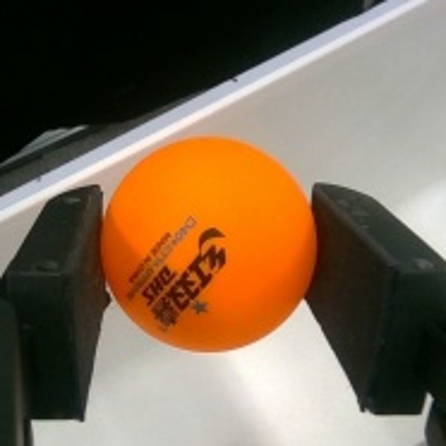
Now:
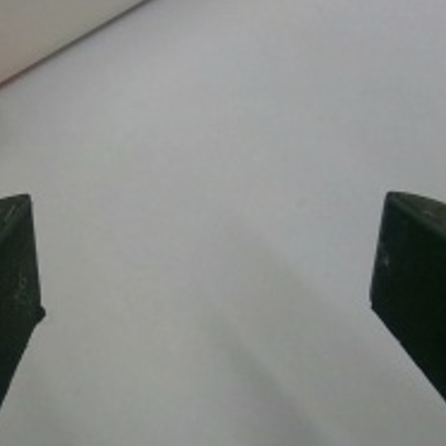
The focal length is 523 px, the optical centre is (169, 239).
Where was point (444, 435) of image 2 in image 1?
out of view
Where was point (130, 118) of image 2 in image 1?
out of view
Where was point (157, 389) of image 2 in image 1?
out of view
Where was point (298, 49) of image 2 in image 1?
out of view
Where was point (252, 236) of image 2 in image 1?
out of view
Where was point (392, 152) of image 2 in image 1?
out of view
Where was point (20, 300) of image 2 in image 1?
on the gripper
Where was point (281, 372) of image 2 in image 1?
out of view
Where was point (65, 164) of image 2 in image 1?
out of view
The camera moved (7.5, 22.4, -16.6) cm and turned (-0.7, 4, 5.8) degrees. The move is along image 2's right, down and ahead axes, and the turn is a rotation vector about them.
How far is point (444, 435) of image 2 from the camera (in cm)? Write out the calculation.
Same point in image 1: out of view, so can't triangulate
Depth by eye ≈ 15.0 cm
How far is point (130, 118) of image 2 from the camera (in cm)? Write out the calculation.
Same point in image 1: out of view, so can't triangulate
Depth by eye ≈ 26.7 cm
